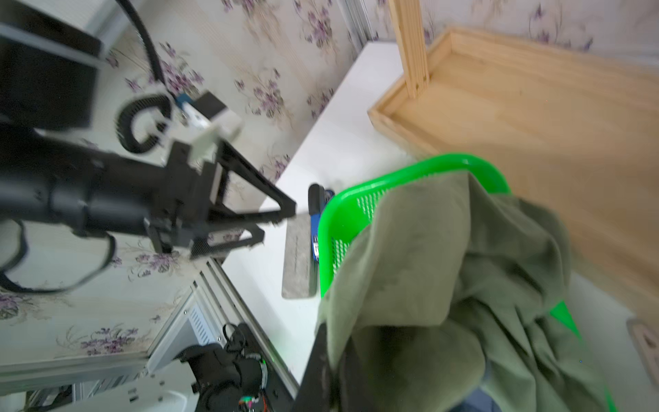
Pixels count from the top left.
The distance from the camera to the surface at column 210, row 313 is 557 mm.
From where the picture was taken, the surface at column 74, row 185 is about 152 mm away.
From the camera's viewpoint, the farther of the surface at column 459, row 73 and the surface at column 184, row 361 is the surface at column 459, row 73.
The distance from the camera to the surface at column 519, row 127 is 383 mm.
